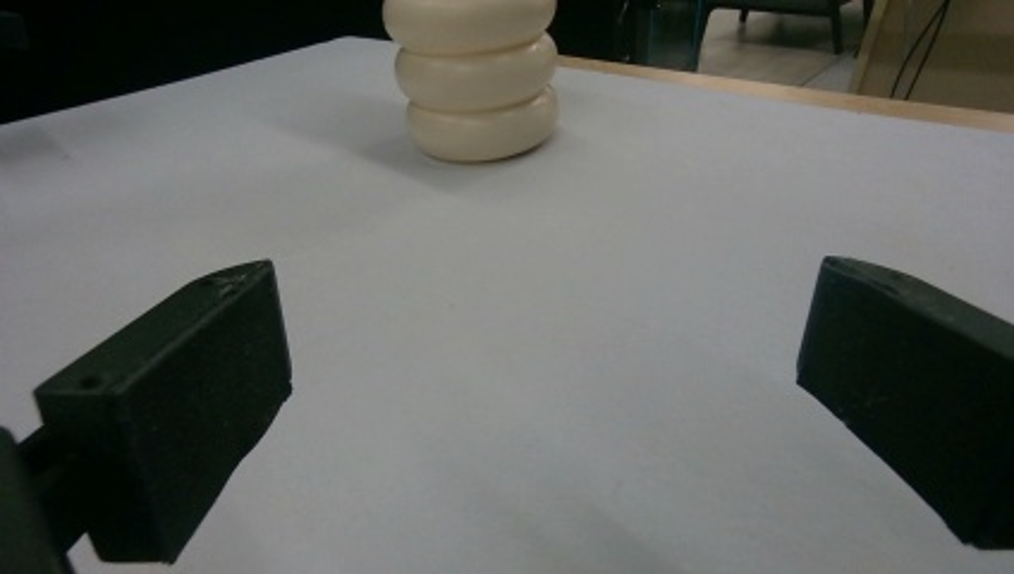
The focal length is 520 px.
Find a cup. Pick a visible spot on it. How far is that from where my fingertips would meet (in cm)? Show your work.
Where the fingertips would meet: at (547, 316), depth ≈ 11.2 cm
Cup: at (479, 82), depth ≈ 29.5 cm
Forward = object depth - fingertip depth = 29.5 - 11.2 = 18.3 cm
Right of the fingertips ≈ -2.4 cm
Down from the fingertips ≈ -12.2 cm
Distance = √(forward² + right² + down²) = √(18.3² + (-2.4)² + (-12.2)²) = 22.1 cm
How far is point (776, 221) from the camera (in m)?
0.249
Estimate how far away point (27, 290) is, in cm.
25.5
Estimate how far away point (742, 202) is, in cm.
26.5
